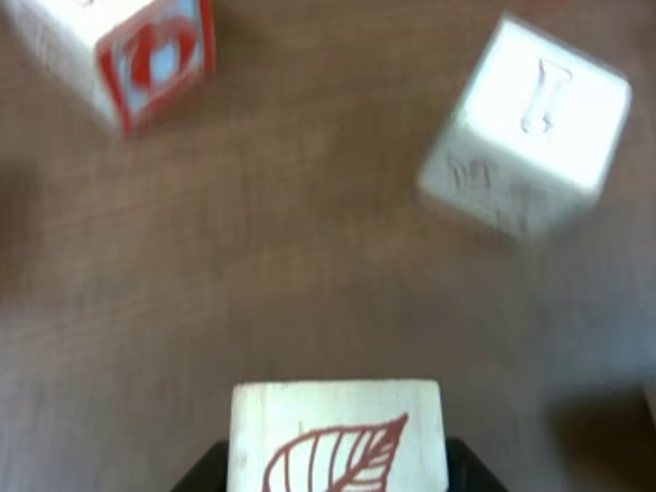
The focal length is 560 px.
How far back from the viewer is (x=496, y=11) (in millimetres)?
162

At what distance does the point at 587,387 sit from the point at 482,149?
0.198 ft

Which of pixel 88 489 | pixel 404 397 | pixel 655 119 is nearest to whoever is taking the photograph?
pixel 404 397

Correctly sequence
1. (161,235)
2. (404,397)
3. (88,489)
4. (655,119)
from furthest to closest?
(655,119) → (161,235) → (88,489) → (404,397)

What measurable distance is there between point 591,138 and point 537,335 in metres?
0.046

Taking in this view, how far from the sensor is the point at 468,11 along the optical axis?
0.161 m

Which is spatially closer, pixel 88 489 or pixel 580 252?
pixel 88 489

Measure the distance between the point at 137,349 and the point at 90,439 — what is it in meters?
0.019

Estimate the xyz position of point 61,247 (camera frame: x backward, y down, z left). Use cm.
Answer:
(-12.3, 0.0, 5.8)

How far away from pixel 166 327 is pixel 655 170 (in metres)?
0.131

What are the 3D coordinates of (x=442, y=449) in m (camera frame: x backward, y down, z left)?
(-0.077, 0.029, -0.016)

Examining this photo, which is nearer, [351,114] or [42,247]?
[42,247]

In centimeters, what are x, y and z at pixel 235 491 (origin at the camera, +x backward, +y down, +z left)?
(-7.6, 3.4, 1.3)

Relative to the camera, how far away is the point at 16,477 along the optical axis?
0.346 feet

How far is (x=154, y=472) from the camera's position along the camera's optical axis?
0.108 m

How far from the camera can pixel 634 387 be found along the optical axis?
0.126m

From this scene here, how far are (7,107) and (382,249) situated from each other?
0.307ft

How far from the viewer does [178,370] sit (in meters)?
0.116

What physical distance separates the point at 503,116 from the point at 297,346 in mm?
63

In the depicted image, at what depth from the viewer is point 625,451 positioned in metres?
0.120

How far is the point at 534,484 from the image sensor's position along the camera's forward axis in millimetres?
115

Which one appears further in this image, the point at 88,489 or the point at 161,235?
the point at 161,235

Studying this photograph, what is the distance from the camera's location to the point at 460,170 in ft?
0.394
